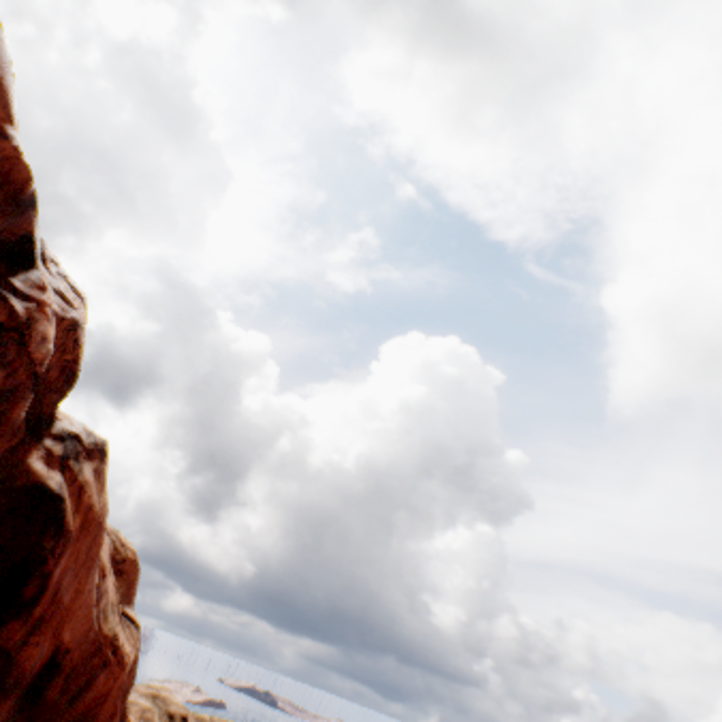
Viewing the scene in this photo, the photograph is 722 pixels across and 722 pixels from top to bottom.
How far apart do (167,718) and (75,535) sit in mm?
10202

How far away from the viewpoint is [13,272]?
9407mm

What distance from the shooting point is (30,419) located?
10172mm

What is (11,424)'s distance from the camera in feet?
29.4

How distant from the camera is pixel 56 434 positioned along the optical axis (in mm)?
10821

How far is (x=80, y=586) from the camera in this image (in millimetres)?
11227

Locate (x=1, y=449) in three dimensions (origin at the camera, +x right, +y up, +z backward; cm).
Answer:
(-504, -121, -893)

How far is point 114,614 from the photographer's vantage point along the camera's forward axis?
1422cm

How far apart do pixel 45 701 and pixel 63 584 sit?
2.37 meters

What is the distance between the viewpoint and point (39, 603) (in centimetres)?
958

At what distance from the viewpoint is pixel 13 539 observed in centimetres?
874

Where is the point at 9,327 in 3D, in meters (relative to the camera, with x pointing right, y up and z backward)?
(-4.76, 0.46, -8.56)

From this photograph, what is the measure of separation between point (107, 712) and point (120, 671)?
36.5 inches

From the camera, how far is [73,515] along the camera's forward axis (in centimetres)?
1024

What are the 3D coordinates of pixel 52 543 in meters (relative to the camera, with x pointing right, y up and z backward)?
(-4.50, -2.60, -9.46)

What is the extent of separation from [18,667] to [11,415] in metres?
3.89
